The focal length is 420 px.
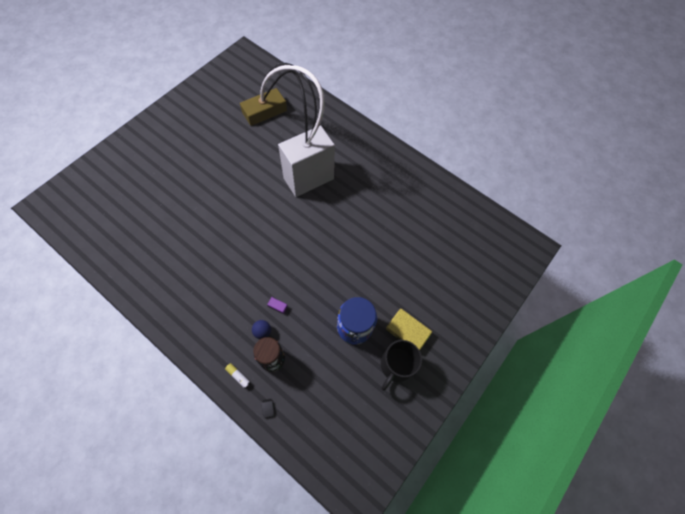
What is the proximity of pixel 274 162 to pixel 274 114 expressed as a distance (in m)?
0.168

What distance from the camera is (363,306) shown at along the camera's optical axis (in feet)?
3.026

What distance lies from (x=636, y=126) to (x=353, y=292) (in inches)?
80.65

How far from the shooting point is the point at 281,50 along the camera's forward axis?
231.5 centimetres

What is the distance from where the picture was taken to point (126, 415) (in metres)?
1.545

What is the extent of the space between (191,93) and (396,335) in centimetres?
95.9

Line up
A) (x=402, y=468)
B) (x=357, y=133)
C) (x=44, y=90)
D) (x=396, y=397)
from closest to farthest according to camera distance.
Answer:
(x=402, y=468) → (x=396, y=397) → (x=357, y=133) → (x=44, y=90)

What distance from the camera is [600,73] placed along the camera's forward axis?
2339 mm

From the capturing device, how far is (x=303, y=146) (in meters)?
1.041

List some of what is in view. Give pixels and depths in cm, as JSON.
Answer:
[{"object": "jar", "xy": [356, 320], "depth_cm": 90.9}, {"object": "sponge", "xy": [408, 329], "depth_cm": 99.6}, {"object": "plug", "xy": [267, 408], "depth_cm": 93.0}, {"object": "ball", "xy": [261, 329], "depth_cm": 96.4}]

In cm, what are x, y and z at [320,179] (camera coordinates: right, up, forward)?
(-6.0, 21.3, 114.9)

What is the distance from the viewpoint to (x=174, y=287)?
1.043 meters

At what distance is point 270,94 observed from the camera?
1246mm

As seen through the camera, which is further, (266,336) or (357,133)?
(357,133)

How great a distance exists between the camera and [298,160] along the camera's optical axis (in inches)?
40.31

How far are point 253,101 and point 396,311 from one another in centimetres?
73.8

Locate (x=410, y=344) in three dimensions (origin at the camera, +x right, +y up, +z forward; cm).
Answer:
(15.2, -19.6, 93.3)
